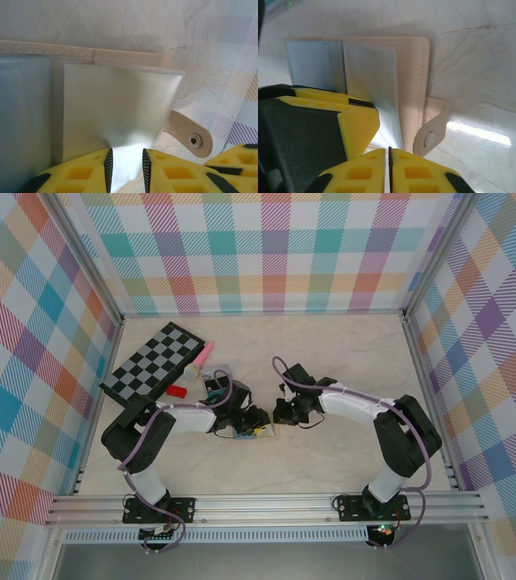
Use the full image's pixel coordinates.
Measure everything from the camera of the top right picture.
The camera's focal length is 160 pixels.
Which horizontal and vertical shift centers the end effector on the card holder seen at (413, 80) (centimeters)? Reply in plain English. Move 1.9 cm to the right and 3.1 cm up to align with the card holder seen at (413, 80).
After going 2 cm forward, am I still short of the card holder seen at (413, 80)? Yes
